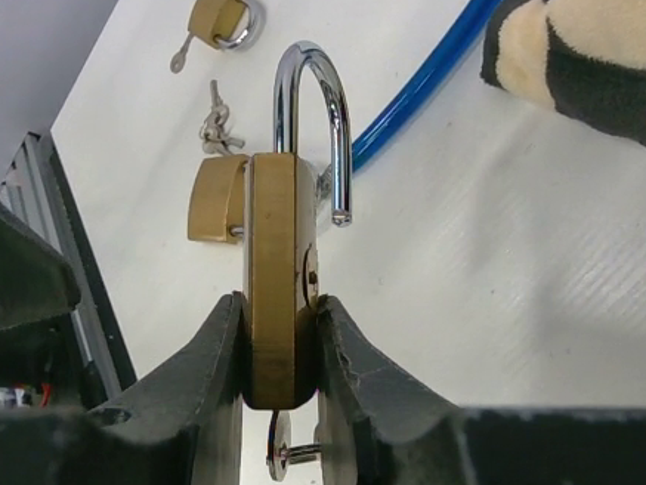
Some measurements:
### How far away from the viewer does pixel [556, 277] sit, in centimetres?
23.0cm

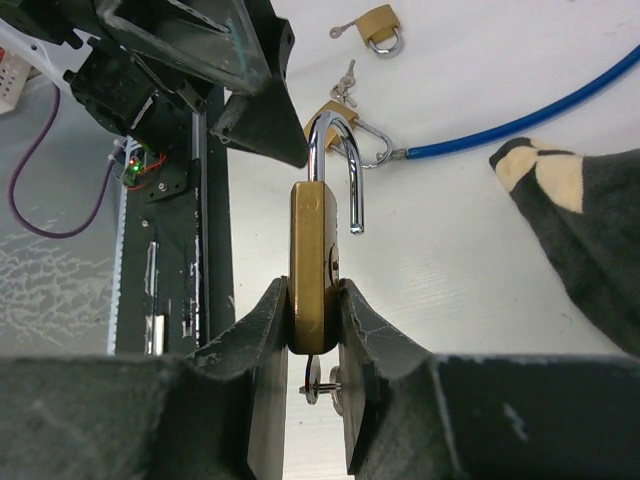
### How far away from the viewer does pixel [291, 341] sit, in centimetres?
11.6cm

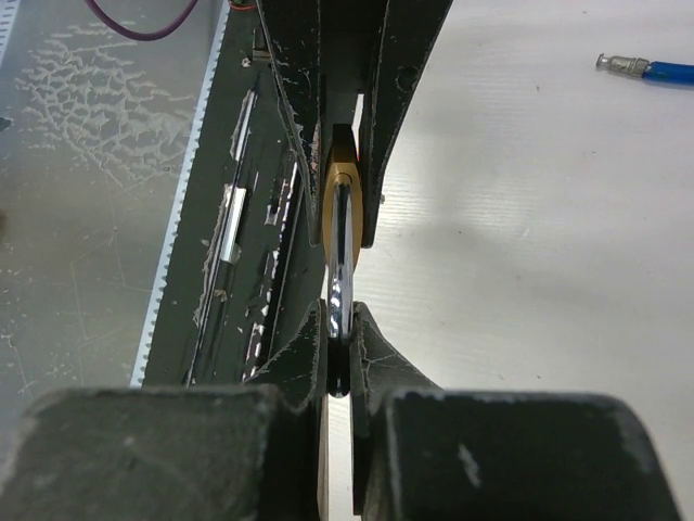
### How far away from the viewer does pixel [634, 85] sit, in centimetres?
30.5cm

